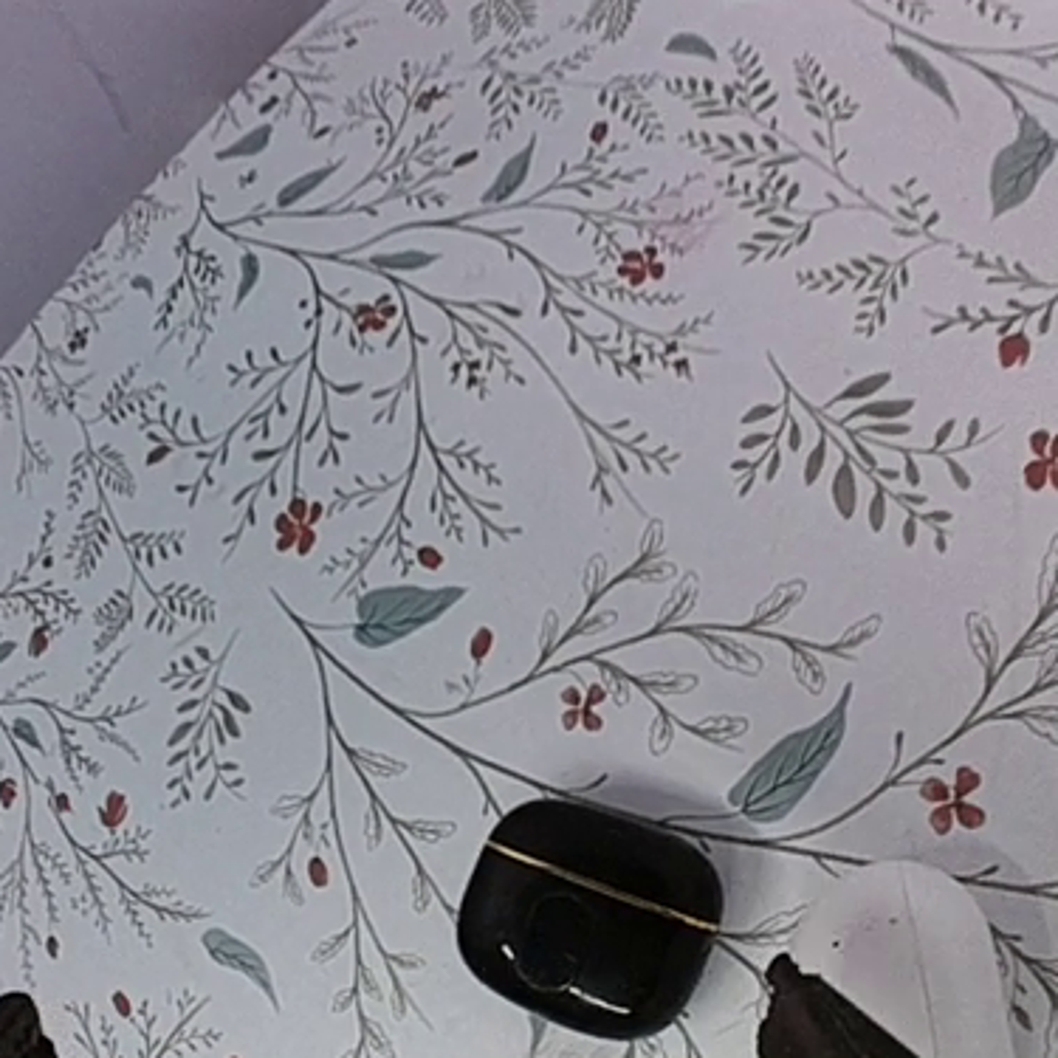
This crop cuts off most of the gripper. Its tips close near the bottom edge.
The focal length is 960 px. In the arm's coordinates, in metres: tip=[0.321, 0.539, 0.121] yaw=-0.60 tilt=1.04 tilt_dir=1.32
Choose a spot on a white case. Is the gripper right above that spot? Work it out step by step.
White case: at (923, 969)
Spot straight below the gripper: (655, 1027)
Offset right in the picture: about 0.052 m
Offset up in the picture: about 0.003 m
Picture right, in the arm's axes = (cos(yaw), sin(yaw)) = (cos(-0.60), sin(-0.60)) = (0.825, -0.565)
Picture up, in the arm's axes = (-sin(yaw), cos(yaw)) = (0.565, 0.825)
Move = offset right * picture right + offset up * picture up = 0.052 * (0.825, -0.565) + 0.003 * (0.565, 0.825) = (0.045, -0.027) m
Goal = tip + move = (0.321, 0.539) + (0.045, -0.027) = (0.366, 0.512) m
Length of the move = sqrt(0.045^2 + (-0.027)^2) = 0.052 m
Lined up (within 0.02 m)? 0.052 >= 0.02, so no
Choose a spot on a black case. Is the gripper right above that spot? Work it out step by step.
Black case: at (591, 918)
Spot straight below the gripper: (655, 1027)
Offset right in the picture: about -0.009 m
Offset up in the picture: about 0.023 m
Picture right, in the arm's axes = (cos(yaw), sin(yaw)) = (cos(-0.60), sin(-0.60)) = (0.825, -0.565)
Picture up, in the arm's axes = (-sin(yaw), cos(yaw)) = (0.565, 0.825)
Move = offset right * picture right + offset up * picture up = -0.009 * (0.825, -0.565) + 0.023 * (0.565, 0.825) = (0.006, 0.024) m
Goal = tip + move = (0.321, 0.539) + (0.006, 0.024) = (0.327, 0.563) m
Length of the move = sqrt(0.006^2 + 0.024^2) = 0.025 m
Lined up (within 0.02 m)? 0.025 >= 0.02, so no
